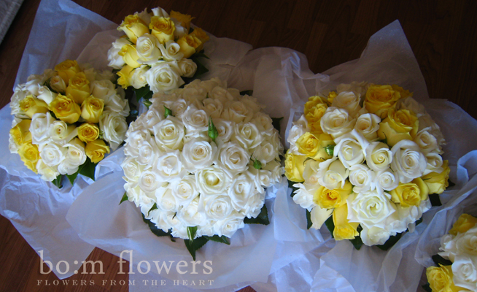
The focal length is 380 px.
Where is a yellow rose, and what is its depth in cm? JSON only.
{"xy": [410, 193], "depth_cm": 59.5}
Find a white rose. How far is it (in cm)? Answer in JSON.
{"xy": [370, 209], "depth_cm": 60.5}
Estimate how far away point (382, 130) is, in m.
0.61
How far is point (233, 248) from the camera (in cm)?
77.7
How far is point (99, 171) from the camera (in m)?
0.83
